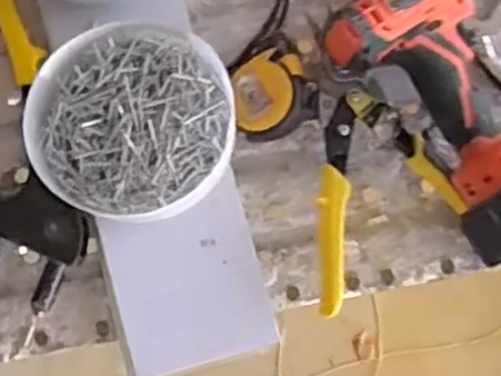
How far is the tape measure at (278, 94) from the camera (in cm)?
62.4
